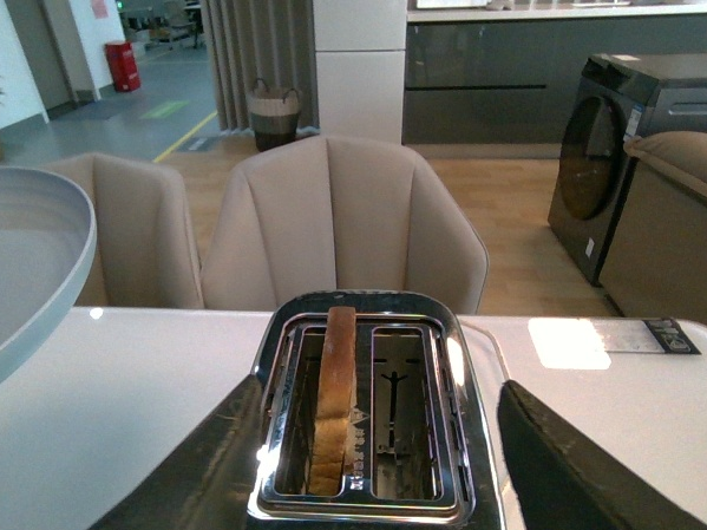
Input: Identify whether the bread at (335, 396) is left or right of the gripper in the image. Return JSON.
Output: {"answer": "left"}
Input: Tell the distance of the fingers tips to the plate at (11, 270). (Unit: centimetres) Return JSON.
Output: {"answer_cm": 24.0}
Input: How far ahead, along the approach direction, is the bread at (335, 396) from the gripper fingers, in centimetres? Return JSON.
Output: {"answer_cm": 12.4}
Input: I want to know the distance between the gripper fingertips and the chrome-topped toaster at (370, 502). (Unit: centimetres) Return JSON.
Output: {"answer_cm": 16.6}
